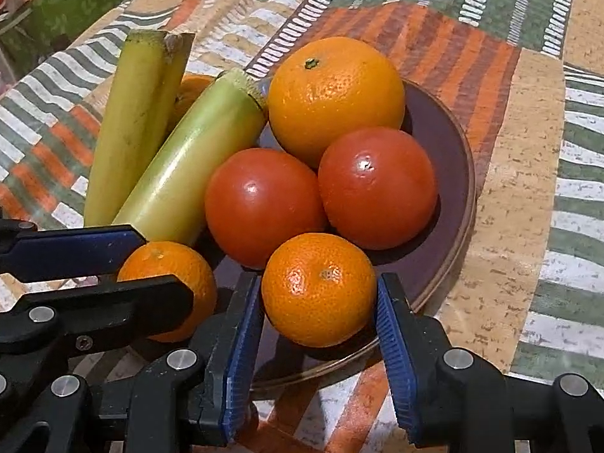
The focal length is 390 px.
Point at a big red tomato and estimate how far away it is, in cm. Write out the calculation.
Pixel: (261, 198)
Endpoints: (211, 233), (313, 171)
Apparent size = sqrt((313 - 211)**2 + (233 - 171)**2) = 119 px
Actual size ~ 4.6 cm
Distance = focal length * actual size / apparent size = 390 * 4.6 / 119 = 15.1 cm
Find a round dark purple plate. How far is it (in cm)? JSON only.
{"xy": [427, 264], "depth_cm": 13.3}
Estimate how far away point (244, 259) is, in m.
0.15
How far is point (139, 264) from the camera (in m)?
0.12
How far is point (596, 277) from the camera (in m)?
0.12
